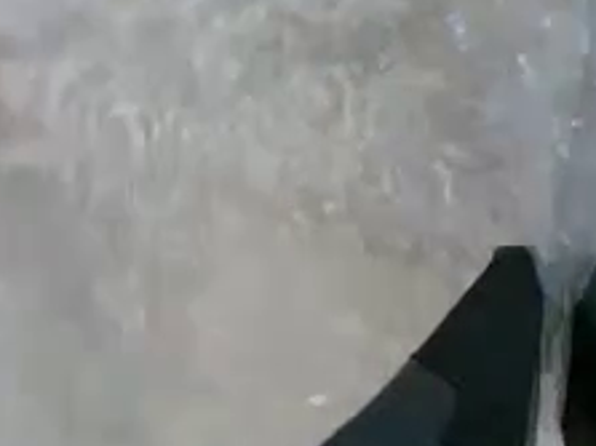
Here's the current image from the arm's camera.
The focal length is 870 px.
> what is distance of the spot at x=559, y=353 to the camera
In centimetres, please.
around 8.9 centimeters
> So how far is the spot at x=402, y=41 from the spot at x=249, y=84 in centimetres?
around 2.6 centimeters
> Give the depth of the spot at x=428, y=41 relative to the camera. In centimetres, please.
around 14.1 centimeters
> Distance, the spot at x=428, y=41 to the spot at x=436, y=49 in centimetres?
around 0.2 centimeters
> Give the depth of the spot at x=249, y=84 relative to the camera. In centimetres, please.
around 14.8 centimeters
> Estimate the real-world distance between the spot at x=204, y=407 and the spot at x=559, y=353. In centimetres, please.
around 8.7 centimeters
> From this vantage point, how far off is the spot at x=204, y=407 in centimetres?
around 16.2 centimeters
> Camera-to-spot at x=436, y=49 range in centimetres?
around 14.1 centimeters
